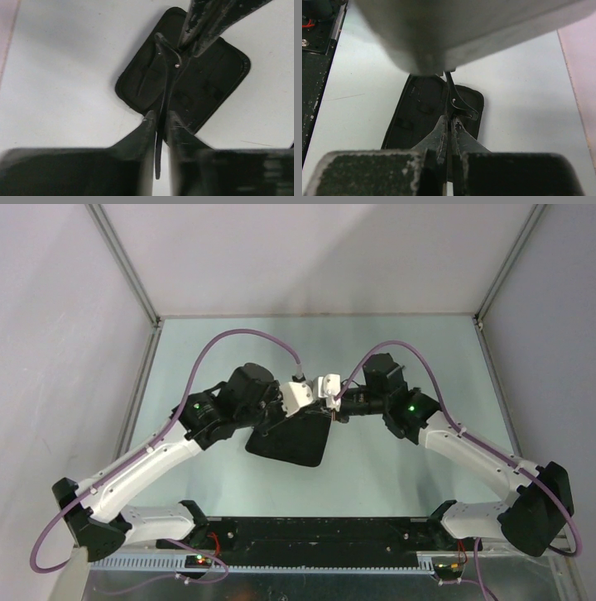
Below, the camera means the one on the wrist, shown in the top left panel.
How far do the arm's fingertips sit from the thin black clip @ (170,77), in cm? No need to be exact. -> 4 cm
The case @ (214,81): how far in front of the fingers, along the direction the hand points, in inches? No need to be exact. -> 6 in
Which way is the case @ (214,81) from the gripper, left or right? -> Right
